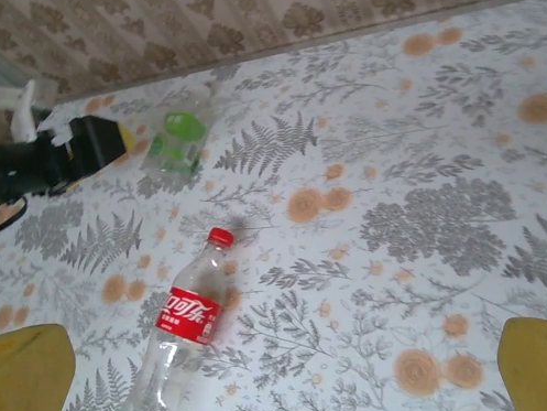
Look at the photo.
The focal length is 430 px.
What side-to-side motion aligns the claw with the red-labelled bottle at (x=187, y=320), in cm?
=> Best guess: 9.7 cm to the left.
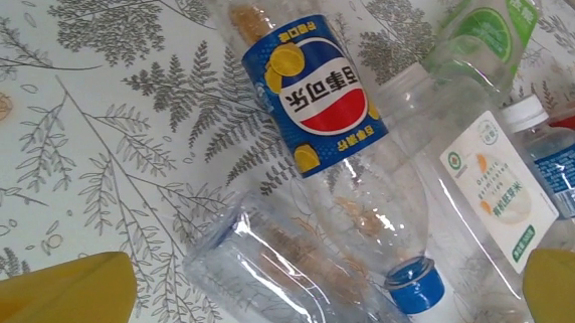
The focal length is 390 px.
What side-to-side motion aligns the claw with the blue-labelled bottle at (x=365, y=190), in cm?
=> Best guess: 2.1 cm to the right.
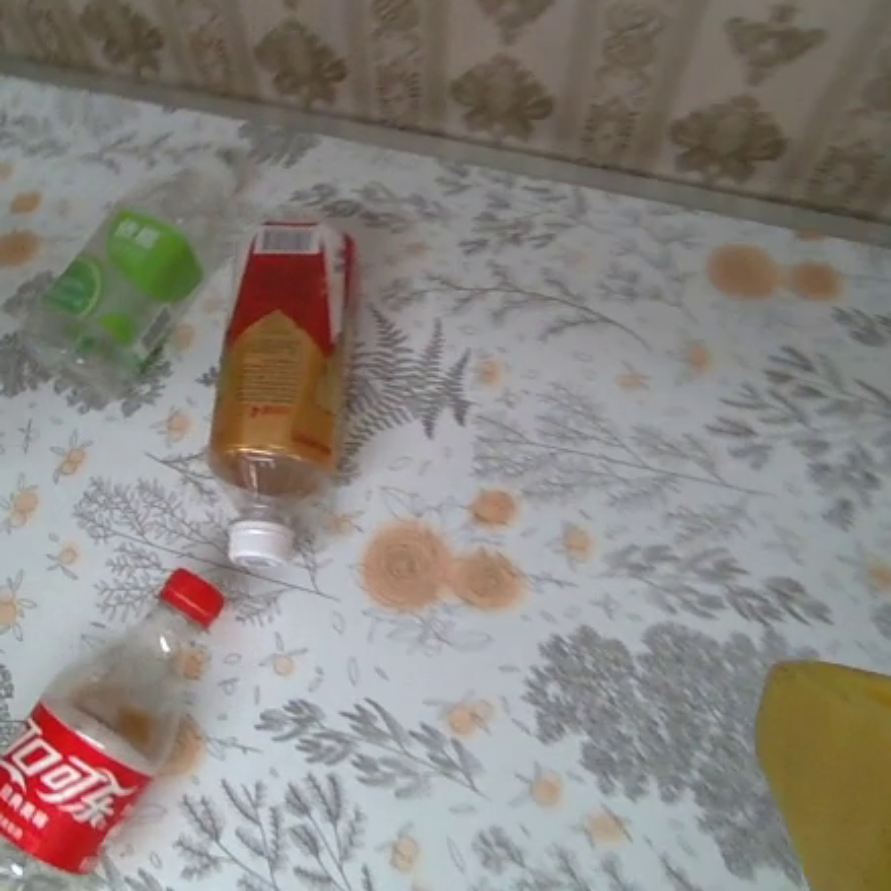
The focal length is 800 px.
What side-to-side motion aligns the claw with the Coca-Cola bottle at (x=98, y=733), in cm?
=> Best guess: 10.7 cm to the left.
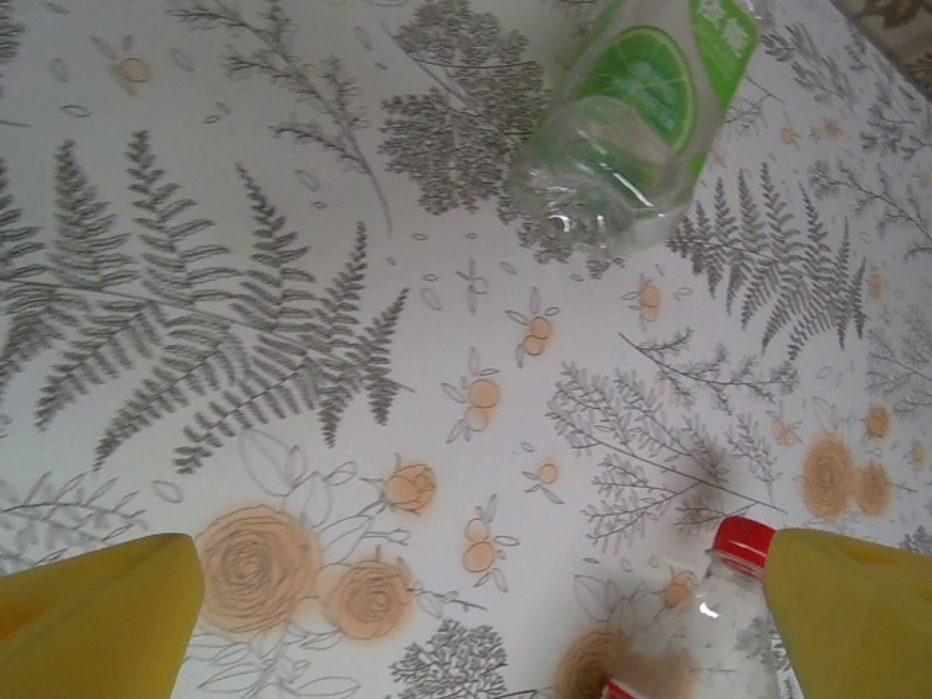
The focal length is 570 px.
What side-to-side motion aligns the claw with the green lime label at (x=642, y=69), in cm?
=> Best guess: 5.6 cm to the right.
